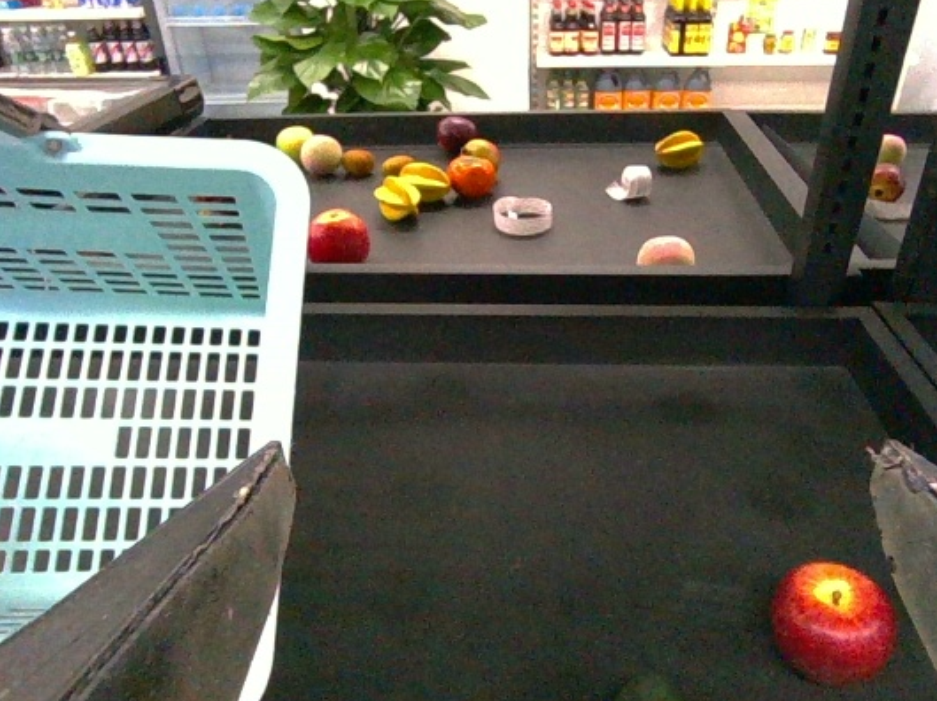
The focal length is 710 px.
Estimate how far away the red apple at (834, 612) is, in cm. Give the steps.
Physical size ≈ 8.2 cm
Opposite edges: (834, 562), (834, 685)
Size in the image = 685 − 562 = 123 px
Distance = focal length × physical size ÷ size in the image = 710 × 8.2 ÷ 123 = 47.3 cm
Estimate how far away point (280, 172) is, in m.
0.34
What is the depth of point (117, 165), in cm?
33.3
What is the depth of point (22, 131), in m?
0.31
